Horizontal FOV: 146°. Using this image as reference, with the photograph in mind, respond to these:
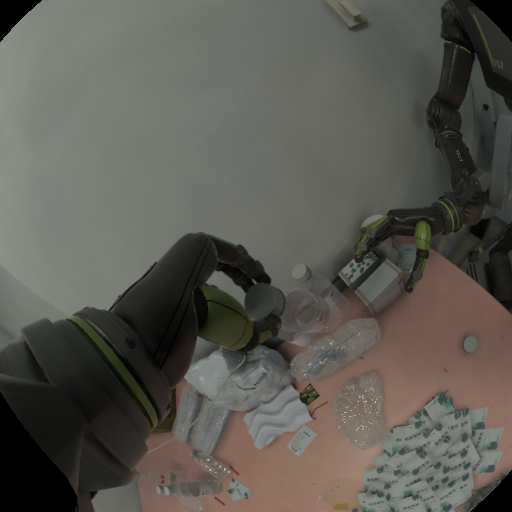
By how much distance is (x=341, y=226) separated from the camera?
0.45 meters

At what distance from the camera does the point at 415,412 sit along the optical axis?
9.09 inches

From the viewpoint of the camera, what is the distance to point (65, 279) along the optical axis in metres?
0.31

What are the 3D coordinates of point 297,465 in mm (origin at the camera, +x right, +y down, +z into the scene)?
(108, 544, 309)

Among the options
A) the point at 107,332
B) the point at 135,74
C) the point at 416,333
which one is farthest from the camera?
the point at 416,333

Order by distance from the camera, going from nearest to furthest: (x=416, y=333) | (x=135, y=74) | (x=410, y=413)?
(x=135, y=74), (x=410, y=413), (x=416, y=333)

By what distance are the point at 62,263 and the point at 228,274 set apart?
411mm

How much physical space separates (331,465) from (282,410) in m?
0.22

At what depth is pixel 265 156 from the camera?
0.33 metres

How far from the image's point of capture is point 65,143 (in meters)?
0.20

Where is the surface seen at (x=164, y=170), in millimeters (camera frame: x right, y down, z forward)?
(-152, -142, 290)

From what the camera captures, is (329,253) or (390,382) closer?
(390,382)

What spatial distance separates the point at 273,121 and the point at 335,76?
0.18 metres

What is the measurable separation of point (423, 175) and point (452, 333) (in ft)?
1.56

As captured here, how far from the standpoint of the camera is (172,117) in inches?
9.77

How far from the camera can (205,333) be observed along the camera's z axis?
0.10 meters

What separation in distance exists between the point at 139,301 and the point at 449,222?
1.251 ft

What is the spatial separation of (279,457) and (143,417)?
0.60 meters

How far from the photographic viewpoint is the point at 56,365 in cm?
2.8

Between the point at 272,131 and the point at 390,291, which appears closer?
the point at 272,131

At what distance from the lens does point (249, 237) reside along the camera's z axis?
0.40m

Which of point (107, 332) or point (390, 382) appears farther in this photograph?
point (390, 382)

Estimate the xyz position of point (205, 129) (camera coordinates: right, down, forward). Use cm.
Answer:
(-8.2, -20.5, 27.5)
